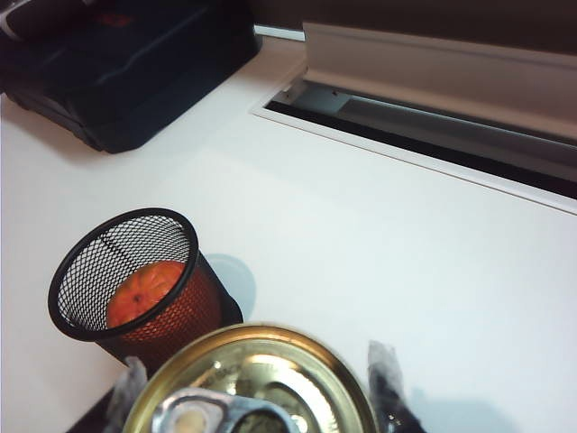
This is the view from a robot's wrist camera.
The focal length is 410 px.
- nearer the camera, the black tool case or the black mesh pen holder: the black mesh pen holder
